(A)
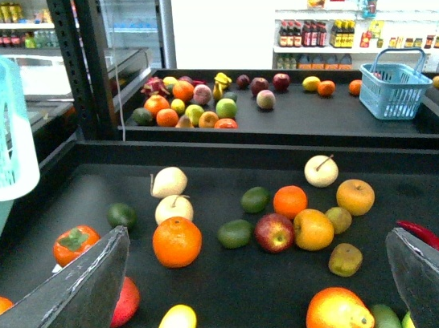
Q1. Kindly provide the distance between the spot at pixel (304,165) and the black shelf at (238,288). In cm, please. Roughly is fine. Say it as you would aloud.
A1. Forty-nine centimetres.

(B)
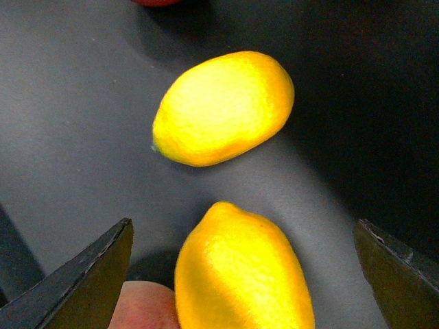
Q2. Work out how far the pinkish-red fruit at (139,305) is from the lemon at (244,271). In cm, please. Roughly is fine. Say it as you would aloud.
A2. Five centimetres.

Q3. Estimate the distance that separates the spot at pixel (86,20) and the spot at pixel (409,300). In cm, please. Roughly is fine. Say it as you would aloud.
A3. Twenty-five centimetres.

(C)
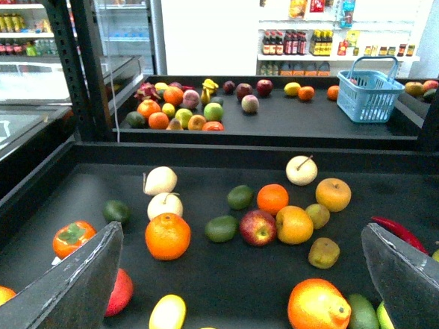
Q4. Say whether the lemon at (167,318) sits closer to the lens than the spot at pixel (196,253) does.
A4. Yes.

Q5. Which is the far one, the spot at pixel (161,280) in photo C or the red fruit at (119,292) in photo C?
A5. The spot at pixel (161,280) in photo C.

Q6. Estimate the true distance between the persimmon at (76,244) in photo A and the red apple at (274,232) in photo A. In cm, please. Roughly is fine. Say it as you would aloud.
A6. Thirty-nine centimetres.

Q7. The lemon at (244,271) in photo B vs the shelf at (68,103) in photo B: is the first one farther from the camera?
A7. No.

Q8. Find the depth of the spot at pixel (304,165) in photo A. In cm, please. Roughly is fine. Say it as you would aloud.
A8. Ninety-seven centimetres.

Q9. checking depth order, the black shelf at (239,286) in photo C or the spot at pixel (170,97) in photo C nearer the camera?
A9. The black shelf at (239,286) in photo C.

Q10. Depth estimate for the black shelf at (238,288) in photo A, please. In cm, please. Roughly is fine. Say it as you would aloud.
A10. Sixty-one centimetres.

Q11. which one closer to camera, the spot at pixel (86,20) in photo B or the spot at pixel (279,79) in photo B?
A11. The spot at pixel (279,79) in photo B.

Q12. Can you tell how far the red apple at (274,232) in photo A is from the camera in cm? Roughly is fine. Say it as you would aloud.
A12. Sixty-six centimetres.

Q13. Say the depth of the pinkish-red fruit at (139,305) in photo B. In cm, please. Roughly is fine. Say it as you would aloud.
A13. Twelve centimetres.

